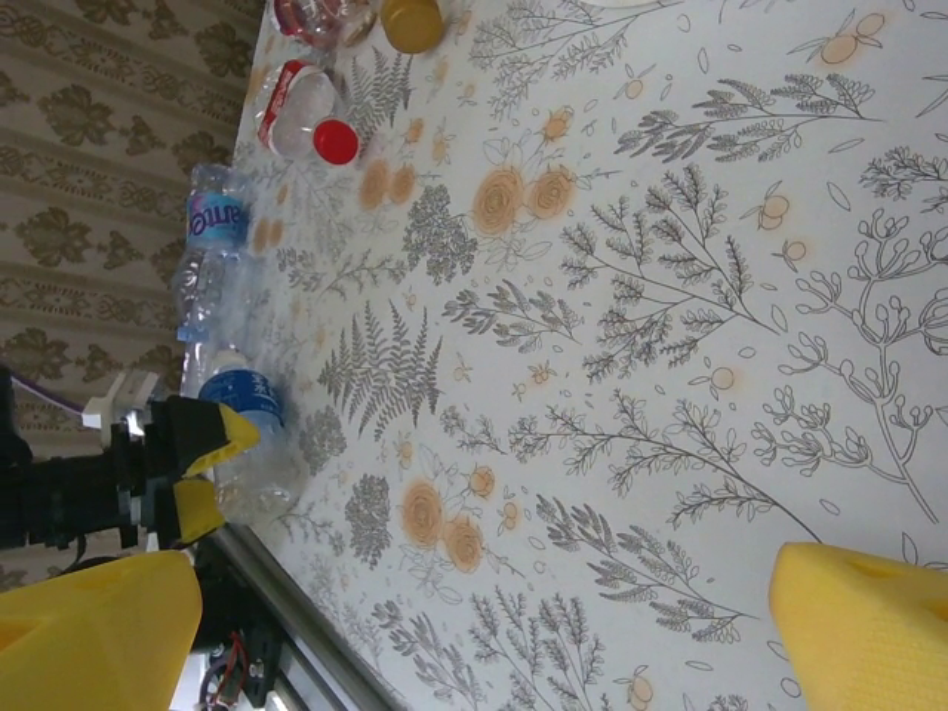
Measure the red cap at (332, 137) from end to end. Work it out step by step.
Real size ≈ 3.5 cm
Endpoints: (318, 124), (353, 158)
Size in pixels = √((353 − 318)² + (158 − 124)²) = 49 px
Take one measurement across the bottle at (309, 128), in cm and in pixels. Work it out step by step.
Real size ≈ 7.2 cm
Endpoints: (294, 159), (332, 85)
Size in pixels = √((332 − 294)² + (159 − 85)²) = 83 px
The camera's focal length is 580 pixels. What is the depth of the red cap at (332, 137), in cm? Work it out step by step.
Distance from the camera = focal length × real size / size in pixels = 580 × 3.5 / 49 = 41.4 cm
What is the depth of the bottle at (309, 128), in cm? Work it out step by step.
Distance from the camera = focal length × real size / size in pixels = 580 × 7.2 / 83 = 50.3 cm
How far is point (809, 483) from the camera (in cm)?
20.2
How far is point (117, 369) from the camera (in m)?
0.725
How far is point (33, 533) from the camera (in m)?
0.381
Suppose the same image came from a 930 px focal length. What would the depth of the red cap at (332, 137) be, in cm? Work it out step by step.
Distance from the camera = focal length × real size / size in pixels = 930 × 3.5 / 49 = 66.4 cm
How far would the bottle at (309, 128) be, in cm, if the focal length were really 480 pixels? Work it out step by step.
Distance from the camera = focal length × real size / size in pixels = 480 × 7.2 / 83 = 41.6 cm
